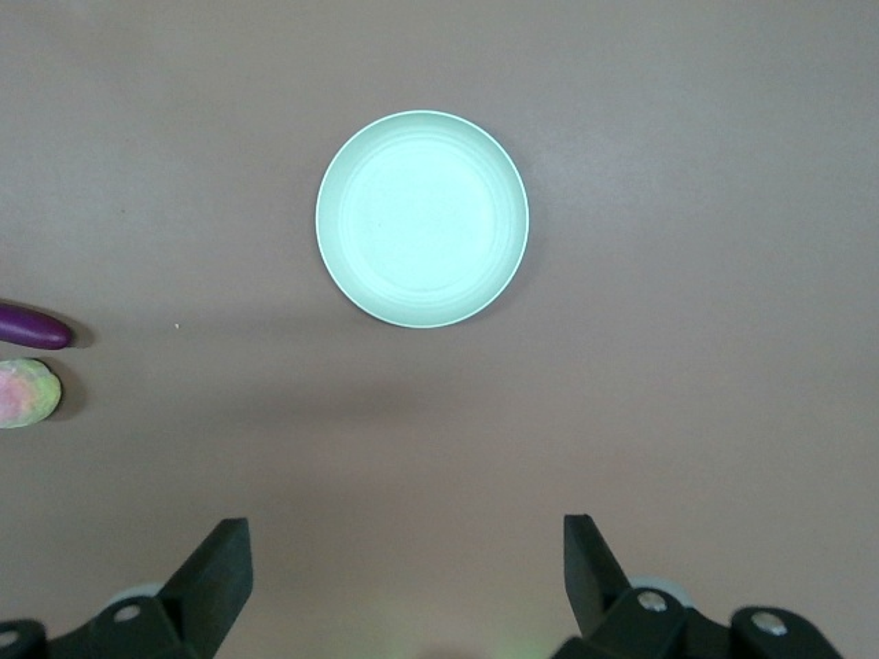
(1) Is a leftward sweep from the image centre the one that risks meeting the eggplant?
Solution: yes
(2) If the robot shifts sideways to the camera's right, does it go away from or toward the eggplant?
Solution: away from
